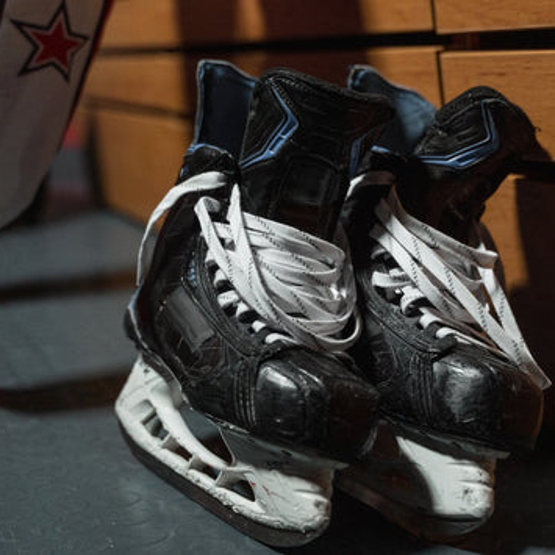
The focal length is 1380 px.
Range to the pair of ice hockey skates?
841mm
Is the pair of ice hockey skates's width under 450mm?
Yes
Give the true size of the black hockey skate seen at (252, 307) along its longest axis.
277mm
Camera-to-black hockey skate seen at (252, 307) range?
831mm
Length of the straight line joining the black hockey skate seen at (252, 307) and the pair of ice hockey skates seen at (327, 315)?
46mm
